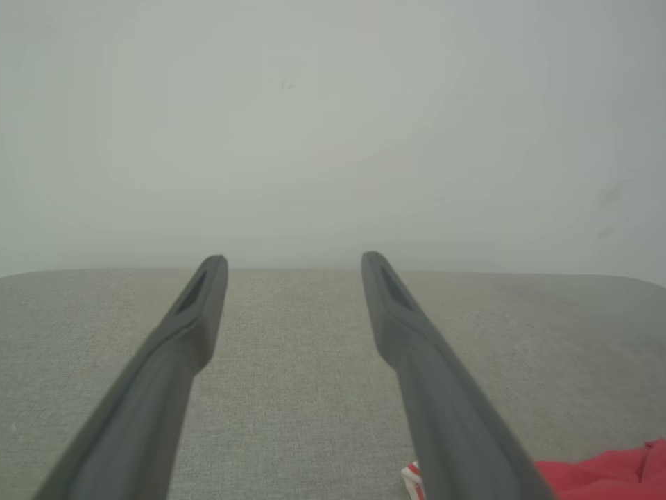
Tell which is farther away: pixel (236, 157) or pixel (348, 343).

Pixel (236, 157).

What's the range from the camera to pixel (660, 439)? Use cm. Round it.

26 cm.

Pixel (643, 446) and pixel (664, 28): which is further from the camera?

Pixel (664, 28).

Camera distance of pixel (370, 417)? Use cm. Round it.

27 cm.

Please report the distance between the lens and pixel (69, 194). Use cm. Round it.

55 cm.

